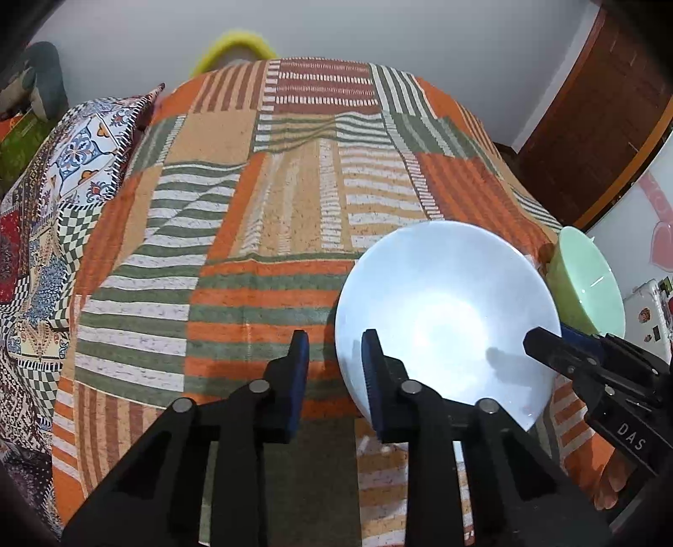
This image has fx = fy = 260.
Query: what depth is the white bowl near (446,312) at
Report lengths in meters.
Result: roughly 0.171 m
Query: I need to know which is nearer the camera, the patchwork bedspread near (261,211) or the spot at (206,155).
Result: the patchwork bedspread near (261,211)
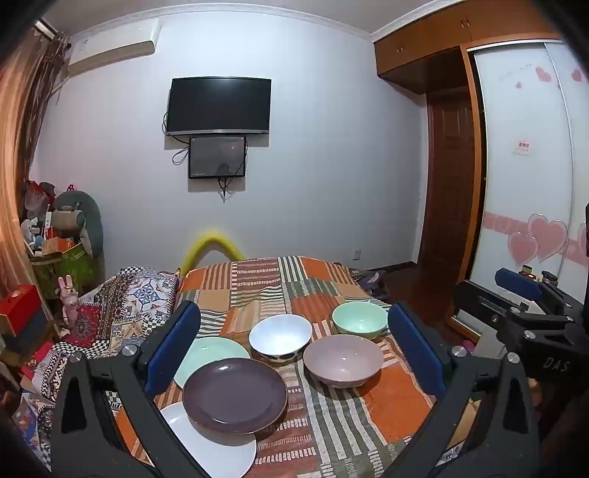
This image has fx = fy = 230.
Query: what depth is the white bowl near (281,336) at
Report lengths in meters.
Result: roughly 0.518 m
Query: I need to know which is nearer the camera, the pale green plate near (215,349) or the striped patchwork cloth near (331,423).
Result: the striped patchwork cloth
